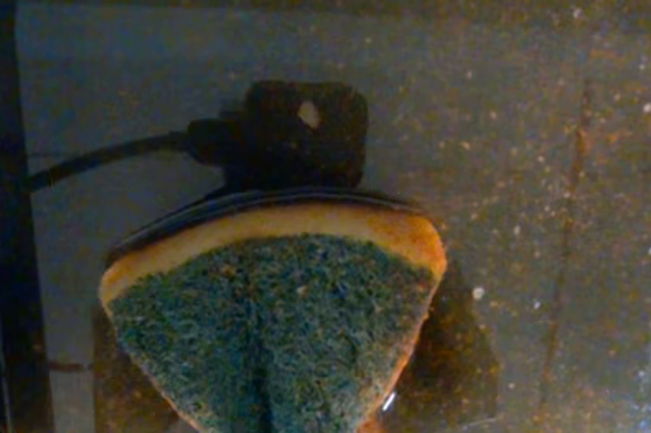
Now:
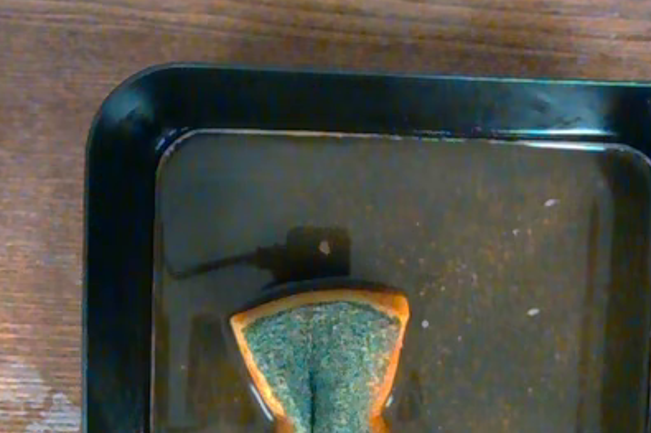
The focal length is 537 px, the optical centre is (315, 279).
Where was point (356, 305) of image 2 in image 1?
[346, 244]
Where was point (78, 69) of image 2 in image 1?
out of view
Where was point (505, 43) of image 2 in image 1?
out of view
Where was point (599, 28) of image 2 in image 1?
out of view
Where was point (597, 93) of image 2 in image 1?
out of view
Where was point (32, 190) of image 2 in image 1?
out of view
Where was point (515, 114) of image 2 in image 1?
out of view
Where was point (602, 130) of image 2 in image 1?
out of view
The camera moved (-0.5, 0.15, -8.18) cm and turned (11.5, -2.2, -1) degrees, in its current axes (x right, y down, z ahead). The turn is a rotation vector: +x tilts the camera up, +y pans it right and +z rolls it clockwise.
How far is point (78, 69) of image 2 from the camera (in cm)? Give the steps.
In image 1: out of view, so can't triangulate
Depth ≈ 18.3 cm
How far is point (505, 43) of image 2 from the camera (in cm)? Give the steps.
In image 1: out of view, so can't triangulate
Depth ≈ 18.4 cm
